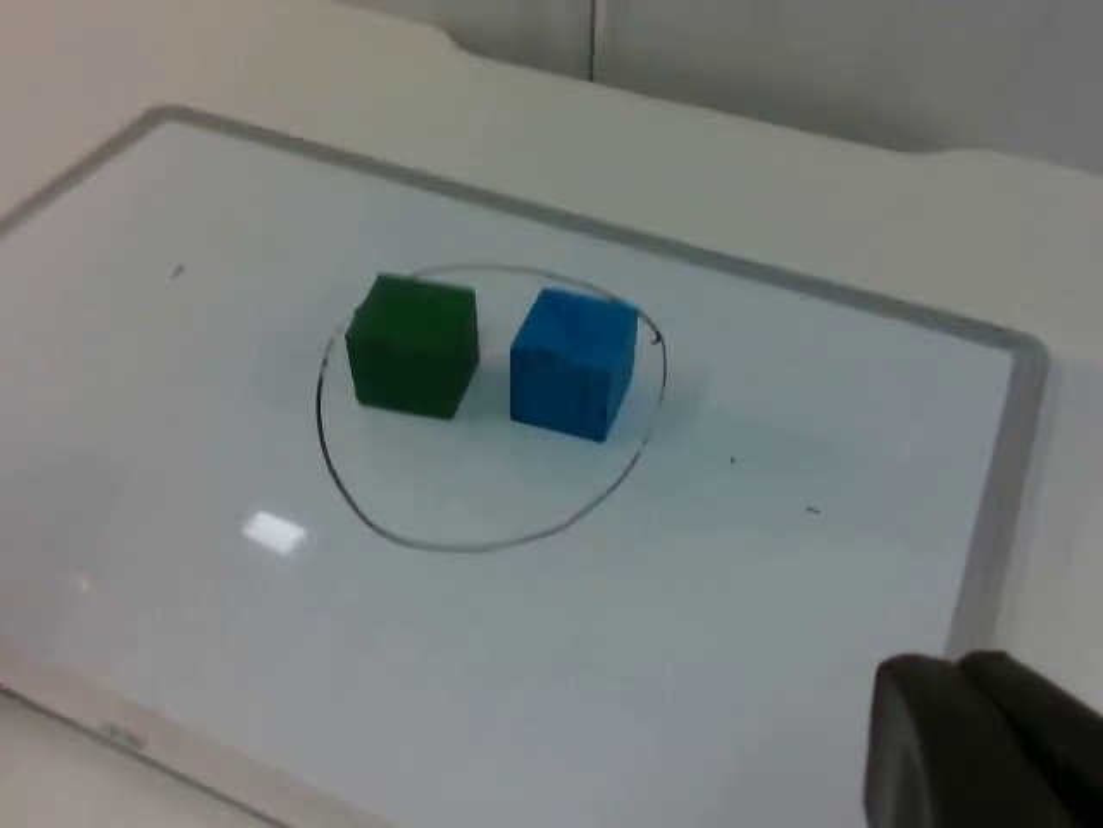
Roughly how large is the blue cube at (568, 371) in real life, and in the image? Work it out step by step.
Real size ~ 6.8 cm
Edge pixels: (555, 431), (587, 295)
Size in pixels = sqrt((587 - 555)**2 + (431 - 295)**2) = 140 px
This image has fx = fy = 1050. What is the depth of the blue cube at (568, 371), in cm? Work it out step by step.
Distance = focal length * real size / size in pixels = 1050 * 6.8 / 140 = 51.0 cm
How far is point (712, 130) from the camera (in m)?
0.72
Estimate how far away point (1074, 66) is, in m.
0.67
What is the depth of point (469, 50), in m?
0.85
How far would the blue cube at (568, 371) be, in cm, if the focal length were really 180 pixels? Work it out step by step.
Distance = focal length * real size / size in pixels = 180 * 6.8 / 140 = 8.7 cm
